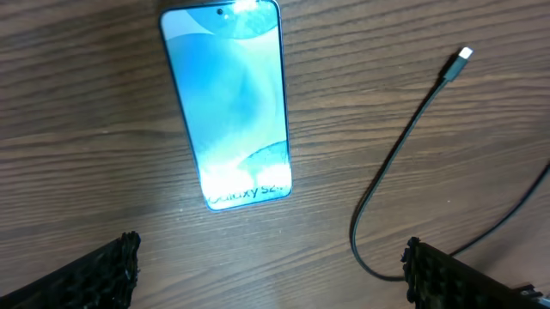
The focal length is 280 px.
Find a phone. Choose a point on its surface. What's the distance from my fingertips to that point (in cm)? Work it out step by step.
Where the fingertips would meet: pixel (272, 253), depth: about 9.5 cm
Phone: pixel (222, 35), depth: about 17.6 cm
Forward = object depth - fingertip depth = 17.6 - 9.5 = 8.1 cm
Right of the fingertips: about -3.3 cm
Down from the fingertips: about -10.9 cm
Distance = sqrt(forward^2 + right^2 + down^2) = sqrt(8.1^2 + (-3.3)^2 + (-10.9)^2) = 14.0 cm
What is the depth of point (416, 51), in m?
0.22
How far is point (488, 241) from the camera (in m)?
0.37
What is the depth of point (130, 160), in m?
0.21
